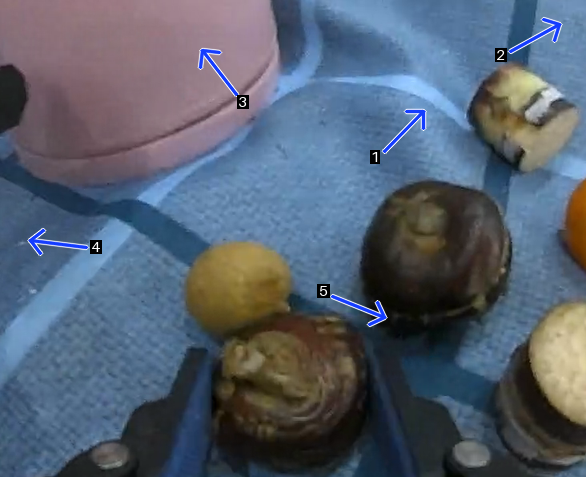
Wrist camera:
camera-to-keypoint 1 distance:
18cm
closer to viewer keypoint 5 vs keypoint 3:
keypoint 5
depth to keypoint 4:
16cm
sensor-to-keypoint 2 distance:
18cm
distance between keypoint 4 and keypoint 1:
16cm
